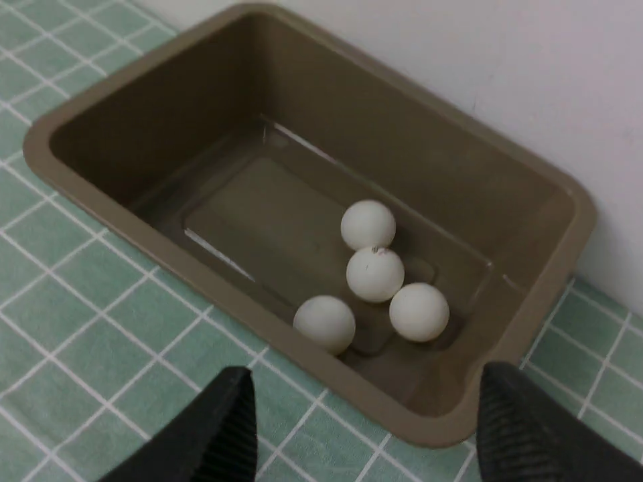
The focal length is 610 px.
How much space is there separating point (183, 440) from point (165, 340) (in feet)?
0.725

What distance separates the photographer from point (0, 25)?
392mm

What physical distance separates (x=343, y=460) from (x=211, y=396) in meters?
0.196

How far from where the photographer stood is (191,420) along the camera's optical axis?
94 mm

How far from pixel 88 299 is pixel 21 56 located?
0.172 m

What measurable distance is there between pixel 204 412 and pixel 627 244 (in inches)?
12.41

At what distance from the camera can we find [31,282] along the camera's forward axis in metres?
0.312

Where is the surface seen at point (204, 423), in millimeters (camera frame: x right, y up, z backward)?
(-18, -28, -93)

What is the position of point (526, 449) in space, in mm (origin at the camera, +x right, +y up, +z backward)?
(30, -31, -89)

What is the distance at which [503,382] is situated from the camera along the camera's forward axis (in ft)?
0.335

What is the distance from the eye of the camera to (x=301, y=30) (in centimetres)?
34.8

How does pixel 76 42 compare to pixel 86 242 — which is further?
pixel 76 42

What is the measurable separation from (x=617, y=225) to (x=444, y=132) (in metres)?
0.114

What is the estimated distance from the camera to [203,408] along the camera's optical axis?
0.321 feet

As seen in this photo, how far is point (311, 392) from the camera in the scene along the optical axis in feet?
0.978

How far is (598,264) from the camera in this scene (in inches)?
14.28

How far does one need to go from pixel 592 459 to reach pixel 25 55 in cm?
39.8

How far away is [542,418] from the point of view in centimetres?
8.9

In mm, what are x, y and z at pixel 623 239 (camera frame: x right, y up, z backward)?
(173, 1, -343)
